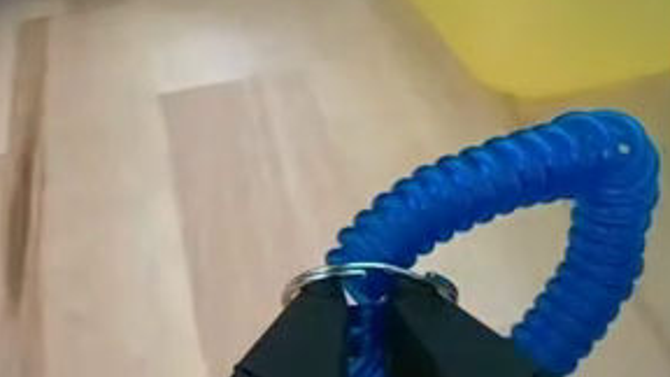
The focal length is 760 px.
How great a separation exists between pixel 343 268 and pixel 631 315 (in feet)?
0.284

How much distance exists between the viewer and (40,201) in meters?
0.189

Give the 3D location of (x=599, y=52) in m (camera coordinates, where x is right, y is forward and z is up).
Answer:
(0.069, 0.201, 0.036)

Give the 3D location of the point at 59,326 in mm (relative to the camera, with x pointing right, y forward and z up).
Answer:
(-60, 161, -30)

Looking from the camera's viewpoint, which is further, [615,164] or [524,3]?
[524,3]

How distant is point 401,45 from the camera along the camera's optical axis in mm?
234

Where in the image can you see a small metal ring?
(366,285)

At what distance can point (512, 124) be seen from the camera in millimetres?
206

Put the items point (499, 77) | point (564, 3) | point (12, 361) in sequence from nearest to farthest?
point (12, 361), point (564, 3), point (499, 77)

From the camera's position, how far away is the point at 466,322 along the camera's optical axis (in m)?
0.089

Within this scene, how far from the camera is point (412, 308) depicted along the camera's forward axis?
9.3cm

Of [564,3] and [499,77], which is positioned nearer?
[564,3]

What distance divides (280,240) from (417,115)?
0.191 ft

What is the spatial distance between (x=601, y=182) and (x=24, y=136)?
6.38 inches

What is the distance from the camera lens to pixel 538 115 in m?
0.208

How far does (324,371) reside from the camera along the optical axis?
0.245 feet

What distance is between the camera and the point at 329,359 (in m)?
0.077

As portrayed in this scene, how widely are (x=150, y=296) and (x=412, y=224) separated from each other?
0.086 m
